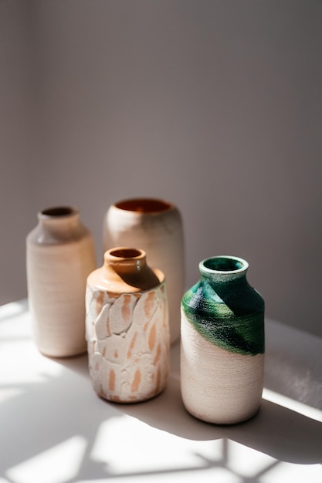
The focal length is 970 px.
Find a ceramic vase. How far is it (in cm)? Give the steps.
Pixel: (222, 344)
Edges: (221, 423), (222, 256)
Size in the image = √((222 - 221)² + (423 - 256)²) = 167 px
Real size ≈ 16.2 cm
Depth = focal length × real size / size in the image = 970 × 16.2 / 167 = 94.1 cm
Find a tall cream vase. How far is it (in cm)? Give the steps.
Pixel: (59, 281)
Edges: (59, 207), (59, 356)
Size in the image = 356 - 207 = 149 px
Real size ≈ 16.6 cm
Depth = focal length × real size / size in the image = 970 × 16.6 / 149 = 108.1 cm
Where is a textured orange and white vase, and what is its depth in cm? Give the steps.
Pixel: (127, 327)
Edges: (124, 247), (130, 401)
Size in the image = √((130 - 124)² + (401 - 247)²) = 154 px
Real size ≈ 15.8 cm
Depth = focal length × real size / size in the image = 970 × 15.8 / 154 = 99.5 cm
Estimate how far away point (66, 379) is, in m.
1.048
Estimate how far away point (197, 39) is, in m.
1.232
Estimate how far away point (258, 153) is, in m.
1.213
